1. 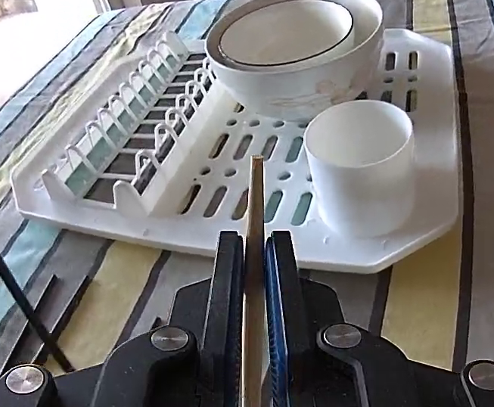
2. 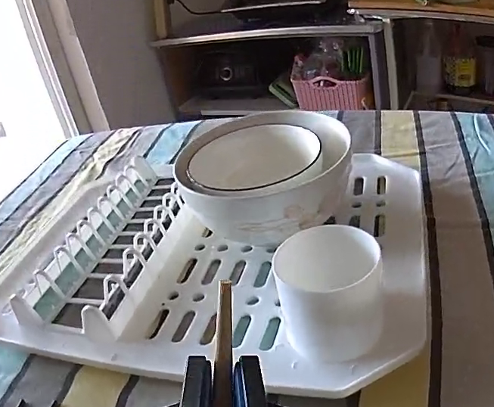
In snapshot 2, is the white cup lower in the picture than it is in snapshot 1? yes
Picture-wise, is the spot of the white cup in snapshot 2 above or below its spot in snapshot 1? below
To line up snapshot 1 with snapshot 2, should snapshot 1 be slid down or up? down
